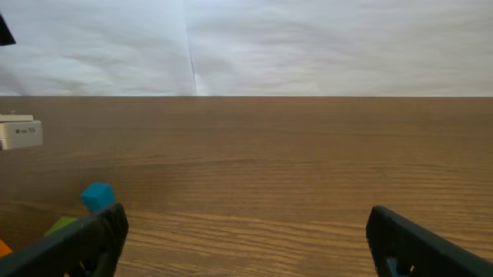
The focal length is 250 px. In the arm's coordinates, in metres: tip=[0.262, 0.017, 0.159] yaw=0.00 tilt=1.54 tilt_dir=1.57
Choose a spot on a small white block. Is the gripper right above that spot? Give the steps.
Small white block: pixel (18, 132)
Going straight down, the gripper lands: below the picture
Gap right in the picture ≈ -0.207 m
Gap up in the picture ≈ 0.122 m
Picture right, in the arm's axes = (cos(yaw), sin(yaw)) = (cos(0.00), sin(0.00)) = (1.000, 0.000)
Picture up, in the arm's axes = (-sin(yaw), cos(yaw)) = (0.000, 1.000)
Move = gap right · picture right + gap up · picture up = -0.207 · (1.000, 0.000) + 0.122 · (0.000, 1.000) = (-0.207, 0.122) m
New position = tip + move = (0.262, 0.017) + (-0.207, 0.122) = (0.055, 0.139) m
Distance to move = √((-0.207)² + 0.122²) = 0.240 m
Lined up (within 0.02 m)? 0.240 ≥ 0.02, so no
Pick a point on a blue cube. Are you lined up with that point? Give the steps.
Blue cube: pixel (98, 195)
Going straight down, the gripper lands: below the picture
Gap right in the picture ≈ -0.208 m
Gap up in the picture ≈ 0.176 m
Picture right, in the arm's axes = (cos(yaw), sin(yaw)) = (cos(0.00), sin(0.00)) = (1.000, 0.000)
Picture up, in the arm's axes = (-sin(yaw), cos(yaw)) = (0.000, 1.000)
Move = gap right · picture right + gap up · picture up = -0.208 · (1.000, 0.000) + 0.176 · (0.000, 1.000) = (-0.208, 0.176) m
New position = tip + move = (0.262, 0.017) + (-0.208, 0.176) = (0.054, 0.193) m
Distance to move = √((-0.208)² + 0.176²) = 0.272 m
Lined up (within 0.02 m)? 0.272 ≥ 0.02, so no
